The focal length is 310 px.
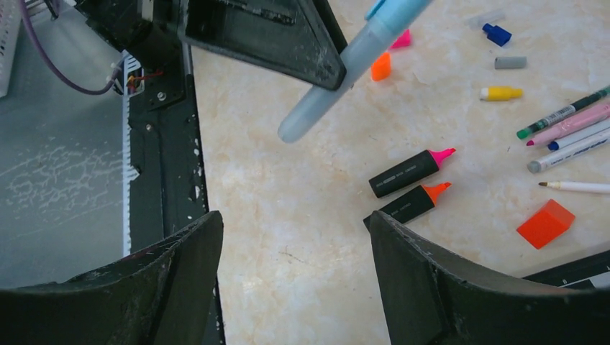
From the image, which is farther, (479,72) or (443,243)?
(479,72)

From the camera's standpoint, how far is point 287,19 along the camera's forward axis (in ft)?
0.45

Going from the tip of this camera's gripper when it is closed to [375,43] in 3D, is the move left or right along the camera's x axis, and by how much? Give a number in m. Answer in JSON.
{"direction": "right", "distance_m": 0.035}

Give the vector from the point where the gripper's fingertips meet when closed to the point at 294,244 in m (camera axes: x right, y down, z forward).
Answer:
(-0.009, 0.061, 0.215)

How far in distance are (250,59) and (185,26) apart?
32 millimetres

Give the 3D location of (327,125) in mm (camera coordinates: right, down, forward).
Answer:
(29, -64, 403)

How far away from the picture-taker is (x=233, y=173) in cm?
41.9

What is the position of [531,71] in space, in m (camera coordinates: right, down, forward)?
(0.260, -0.119, 0.354)

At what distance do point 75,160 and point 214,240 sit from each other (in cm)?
50.0

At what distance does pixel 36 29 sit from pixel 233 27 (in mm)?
787

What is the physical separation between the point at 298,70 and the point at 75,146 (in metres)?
0.52

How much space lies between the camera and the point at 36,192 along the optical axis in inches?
19.63

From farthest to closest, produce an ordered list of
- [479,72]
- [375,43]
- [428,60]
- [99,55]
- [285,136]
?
[99,55] > [428,60] > [479,72] > [285,136] > [375,43]

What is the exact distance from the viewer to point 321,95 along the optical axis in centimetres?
15.5

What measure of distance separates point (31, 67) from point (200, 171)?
1.624 ft

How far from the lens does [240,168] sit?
41.8 cm

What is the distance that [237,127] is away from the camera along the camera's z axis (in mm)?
442

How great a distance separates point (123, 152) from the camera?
0.48 m

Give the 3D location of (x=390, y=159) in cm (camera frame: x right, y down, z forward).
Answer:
(10.0, -1.8, 36.6)

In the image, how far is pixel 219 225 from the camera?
14.0cm

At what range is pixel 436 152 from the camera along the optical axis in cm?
35.3

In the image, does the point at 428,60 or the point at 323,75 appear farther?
the point at 428,60

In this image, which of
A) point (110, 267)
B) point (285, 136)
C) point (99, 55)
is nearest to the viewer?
point (110, 267)

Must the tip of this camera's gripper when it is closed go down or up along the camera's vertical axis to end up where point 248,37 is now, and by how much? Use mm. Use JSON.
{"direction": "up", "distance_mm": 85}

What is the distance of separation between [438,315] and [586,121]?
0.34 m

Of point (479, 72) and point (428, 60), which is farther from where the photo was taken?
point (428, 60)

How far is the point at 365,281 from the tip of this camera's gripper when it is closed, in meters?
0.21
